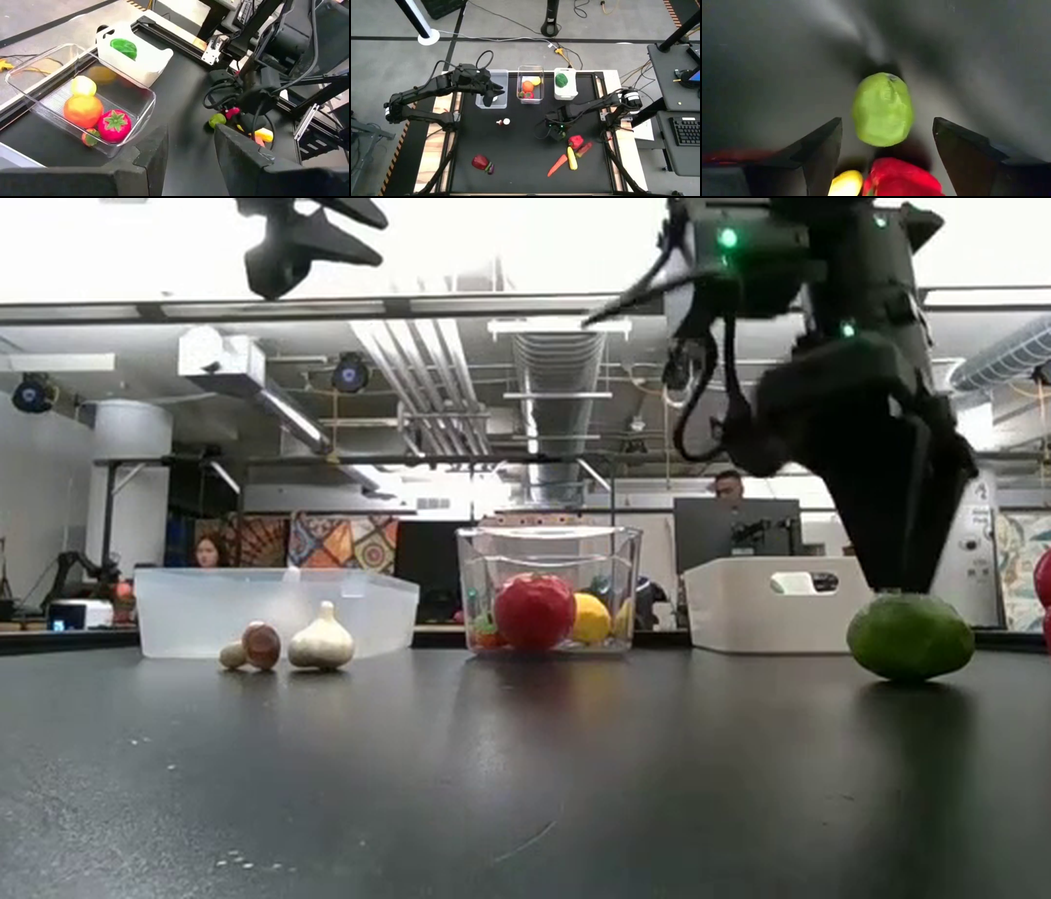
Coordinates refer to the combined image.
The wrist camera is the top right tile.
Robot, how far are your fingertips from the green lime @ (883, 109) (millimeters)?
12mm.
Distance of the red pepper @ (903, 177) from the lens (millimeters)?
148mm.
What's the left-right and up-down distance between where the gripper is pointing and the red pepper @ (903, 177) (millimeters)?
Right 13mm and down 59mm.
